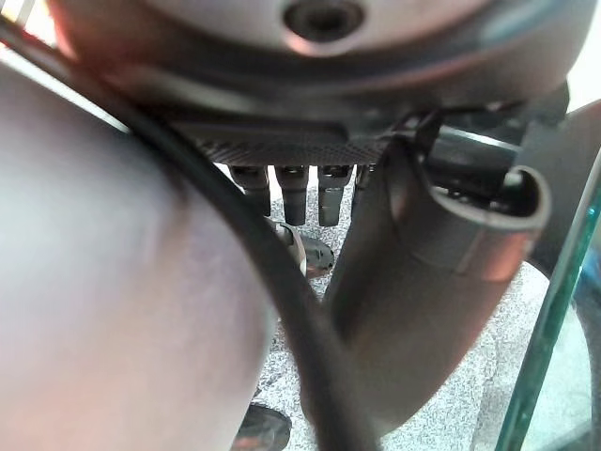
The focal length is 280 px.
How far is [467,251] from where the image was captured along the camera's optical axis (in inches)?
2.12

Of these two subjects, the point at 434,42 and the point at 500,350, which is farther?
the point at 500,350

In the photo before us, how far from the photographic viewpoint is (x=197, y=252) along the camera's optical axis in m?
0.07

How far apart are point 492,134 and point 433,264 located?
28mm

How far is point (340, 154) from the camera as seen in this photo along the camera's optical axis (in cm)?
7.4

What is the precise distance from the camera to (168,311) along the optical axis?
0.212 ft

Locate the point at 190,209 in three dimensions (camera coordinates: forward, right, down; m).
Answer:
(0.061, -0.027, -0.006)

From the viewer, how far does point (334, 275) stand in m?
0.08

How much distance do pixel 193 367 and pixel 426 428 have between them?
0.67 metres

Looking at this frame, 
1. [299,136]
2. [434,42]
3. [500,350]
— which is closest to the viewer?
[434,42]

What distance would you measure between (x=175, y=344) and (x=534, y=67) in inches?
3.50

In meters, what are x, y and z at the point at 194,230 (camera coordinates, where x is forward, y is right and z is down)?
(0.062, -0.026, -0.002)

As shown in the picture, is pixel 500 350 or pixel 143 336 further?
pixel 500 350

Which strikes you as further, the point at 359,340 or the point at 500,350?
the point at 500,350

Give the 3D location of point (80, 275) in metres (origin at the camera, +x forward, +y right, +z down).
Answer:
(0.051, -0.042, 0.007)

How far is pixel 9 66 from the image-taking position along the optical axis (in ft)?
0.16

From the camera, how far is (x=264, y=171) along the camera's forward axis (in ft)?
0.38

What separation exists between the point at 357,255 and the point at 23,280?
2.42 inches

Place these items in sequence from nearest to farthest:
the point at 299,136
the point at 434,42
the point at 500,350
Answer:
the point at 434,42 → the point at 299,136 → the point at 500,350

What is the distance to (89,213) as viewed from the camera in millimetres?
52

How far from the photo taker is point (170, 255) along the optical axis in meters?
0.06

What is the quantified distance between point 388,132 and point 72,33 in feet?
0.19

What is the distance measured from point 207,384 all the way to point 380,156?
7.2 centimetres
